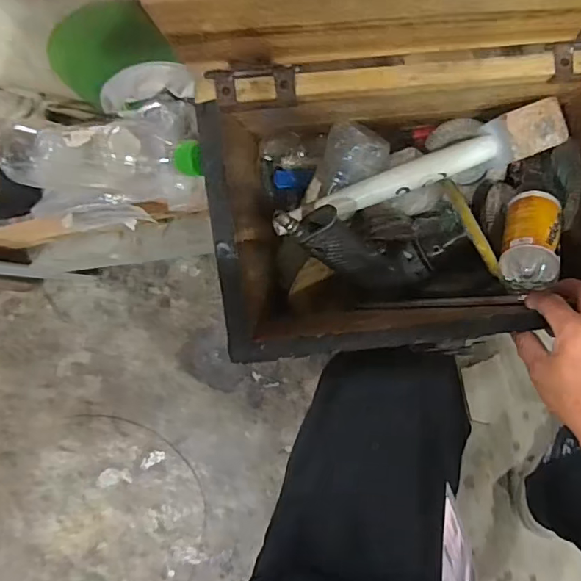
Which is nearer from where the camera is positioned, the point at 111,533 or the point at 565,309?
the point at 565,309

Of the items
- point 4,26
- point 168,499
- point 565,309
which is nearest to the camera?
point 565,309

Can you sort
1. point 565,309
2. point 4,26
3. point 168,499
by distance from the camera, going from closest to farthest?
point 565,309
point 4,26
point 168,499

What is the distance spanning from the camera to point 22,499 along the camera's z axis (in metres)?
0.807

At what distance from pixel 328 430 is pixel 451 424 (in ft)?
0.429

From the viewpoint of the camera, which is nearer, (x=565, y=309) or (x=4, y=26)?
(x=565, y=309)

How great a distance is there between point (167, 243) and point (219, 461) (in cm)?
33.5

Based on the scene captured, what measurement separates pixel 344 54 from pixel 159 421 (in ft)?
1.981

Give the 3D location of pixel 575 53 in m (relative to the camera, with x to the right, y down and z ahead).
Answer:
(0.239, -0.199, 0.366)

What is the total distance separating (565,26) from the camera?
34.7 centimetres

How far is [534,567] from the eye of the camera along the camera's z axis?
2.239 feet

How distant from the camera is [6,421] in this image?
2.787 feet

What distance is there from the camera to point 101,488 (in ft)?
2.618

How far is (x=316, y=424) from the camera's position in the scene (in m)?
0.499

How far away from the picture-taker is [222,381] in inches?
30.86

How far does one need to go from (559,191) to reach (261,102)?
336 millimetres

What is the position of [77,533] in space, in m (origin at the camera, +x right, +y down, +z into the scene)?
(-0.289, 0.345, 0.802)

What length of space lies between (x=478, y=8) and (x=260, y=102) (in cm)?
18.5

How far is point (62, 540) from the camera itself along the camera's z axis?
80.5 centimetres

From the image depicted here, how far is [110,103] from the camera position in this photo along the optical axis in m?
0.559

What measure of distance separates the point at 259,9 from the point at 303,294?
0.940 feet

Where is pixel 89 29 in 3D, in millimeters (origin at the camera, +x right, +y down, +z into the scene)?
(-193, -264, 534)
